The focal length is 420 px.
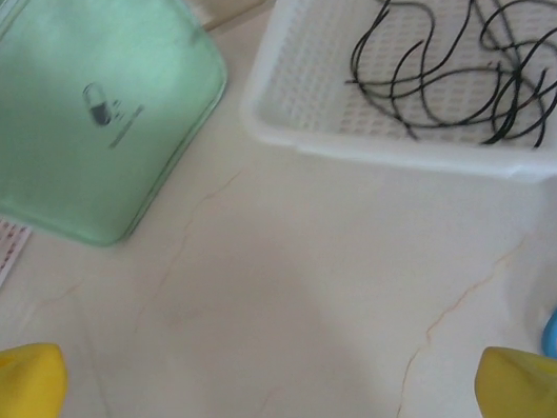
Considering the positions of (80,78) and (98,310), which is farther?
(98,310)

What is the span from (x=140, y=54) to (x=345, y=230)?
0.251 metres

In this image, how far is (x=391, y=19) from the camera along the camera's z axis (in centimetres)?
43.2

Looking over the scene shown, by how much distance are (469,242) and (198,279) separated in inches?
9.89

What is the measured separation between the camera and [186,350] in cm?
39.2

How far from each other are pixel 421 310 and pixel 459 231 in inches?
2.80

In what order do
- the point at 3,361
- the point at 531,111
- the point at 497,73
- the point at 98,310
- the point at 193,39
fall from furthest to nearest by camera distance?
the point at 98,310 → the point at 193,39 → the point at 497,73 → the point at 531,111 → the point at 3,361

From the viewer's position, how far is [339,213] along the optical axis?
0.383 m

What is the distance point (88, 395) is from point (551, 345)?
1.365ft

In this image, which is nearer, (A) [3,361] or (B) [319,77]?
(A) [3,361]

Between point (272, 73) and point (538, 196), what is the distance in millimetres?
233

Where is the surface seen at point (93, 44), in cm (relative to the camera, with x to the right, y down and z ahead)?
(-15.8, -14.0, 34.8)

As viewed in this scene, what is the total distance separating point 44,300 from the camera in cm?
48.9

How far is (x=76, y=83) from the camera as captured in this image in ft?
1.152

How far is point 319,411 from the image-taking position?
32.7 cm

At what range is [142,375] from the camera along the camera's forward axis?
0.400 metres

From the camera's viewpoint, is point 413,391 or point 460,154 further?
point 413,391

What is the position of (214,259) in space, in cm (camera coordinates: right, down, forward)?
(-6.5, 5.1, 41.8)

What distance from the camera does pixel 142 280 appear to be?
44.3 cm

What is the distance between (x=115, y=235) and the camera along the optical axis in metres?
0.449

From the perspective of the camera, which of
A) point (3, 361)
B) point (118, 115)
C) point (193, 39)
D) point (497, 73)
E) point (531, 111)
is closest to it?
point (3, 361)

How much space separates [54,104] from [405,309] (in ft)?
1.103

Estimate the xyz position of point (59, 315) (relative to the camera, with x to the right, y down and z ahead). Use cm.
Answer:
(-25.7, 12.5, 47.2)
